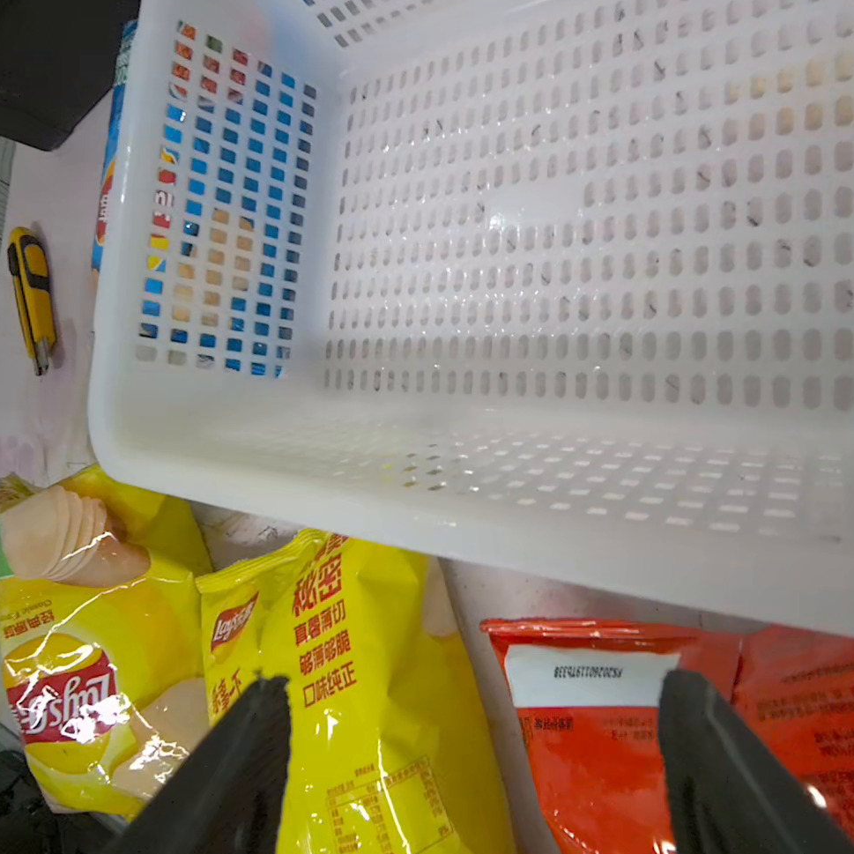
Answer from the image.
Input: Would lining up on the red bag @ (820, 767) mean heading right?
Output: yes
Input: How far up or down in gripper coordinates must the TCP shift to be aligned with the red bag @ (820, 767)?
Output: It's 5.2 centimeters down.
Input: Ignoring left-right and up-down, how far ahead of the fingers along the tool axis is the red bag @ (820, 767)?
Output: I'd say 2.3 centimeters.
